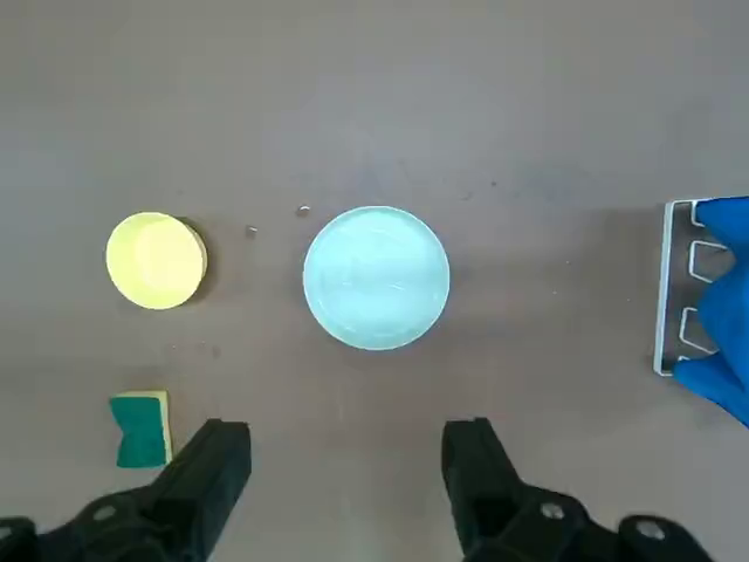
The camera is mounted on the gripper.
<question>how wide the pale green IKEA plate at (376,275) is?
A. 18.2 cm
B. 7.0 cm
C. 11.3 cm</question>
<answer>A</answer>
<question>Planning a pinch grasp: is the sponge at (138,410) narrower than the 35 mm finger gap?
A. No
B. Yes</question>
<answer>A</answer>
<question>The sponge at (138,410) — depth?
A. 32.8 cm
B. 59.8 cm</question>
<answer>B</answer>
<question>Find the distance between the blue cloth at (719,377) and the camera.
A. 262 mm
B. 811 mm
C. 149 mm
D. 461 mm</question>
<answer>D</answer>
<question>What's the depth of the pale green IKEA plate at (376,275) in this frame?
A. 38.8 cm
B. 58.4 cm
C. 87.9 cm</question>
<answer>B</answer>
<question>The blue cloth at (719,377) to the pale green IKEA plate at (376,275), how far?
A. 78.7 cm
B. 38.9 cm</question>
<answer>B</answer>
